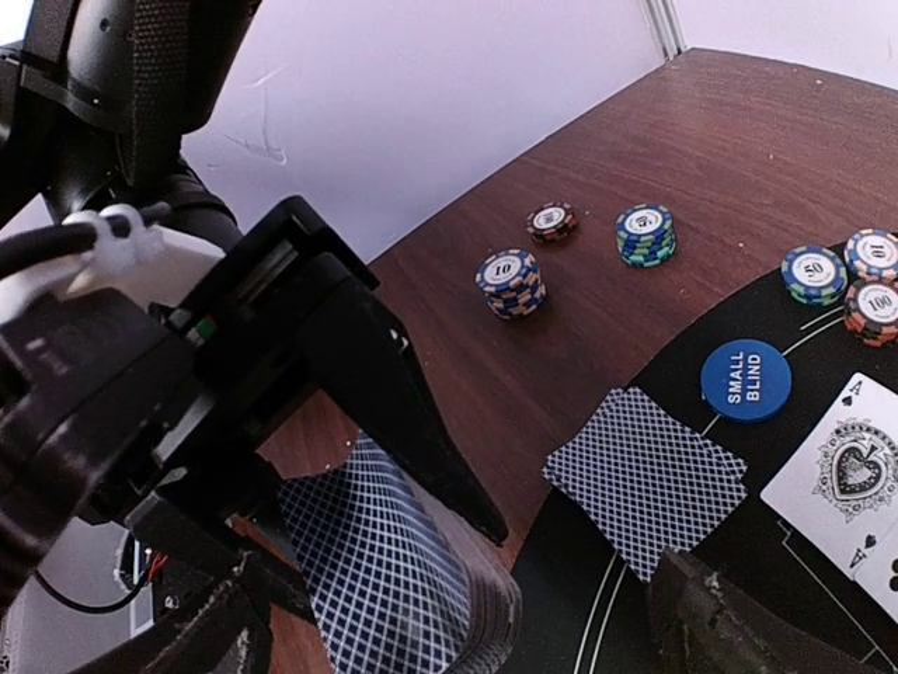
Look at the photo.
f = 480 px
fingertips → the card near column 834, row 490 (mm) = 174
the blue button L-R distance from jaws (mm) = right: 144
the blue button distance along gripper axis (mm) = 120
